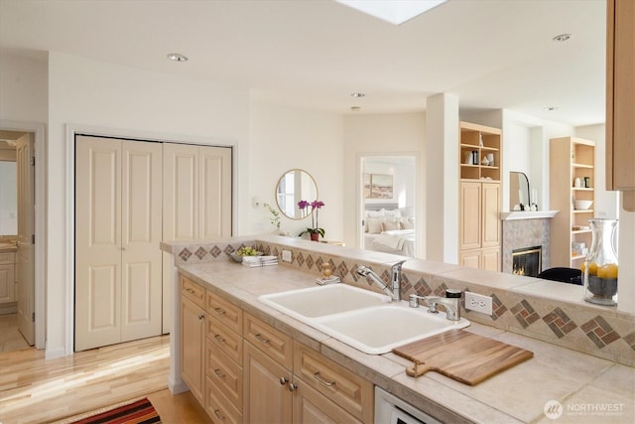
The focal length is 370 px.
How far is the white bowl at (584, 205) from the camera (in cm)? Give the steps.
Opposite edges: (574, 204), (592, 204)
Real size ≈ 30.9 cm
Size in pixels = 592 - 574 = 18 px
Depth = focal length * real size / size in pixels = 370 * 30.9 / 18 = 635.2 cm
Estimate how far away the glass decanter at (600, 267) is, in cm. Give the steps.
Opposite edges: (600, 218), (600, 305)
Real size ≈ 27.3 cm
Size in pixels = 305 - 218 = 87 px
Depth = focal length * real size / size in pixels = 370 * 27.3 / 87 = 116.1 cm
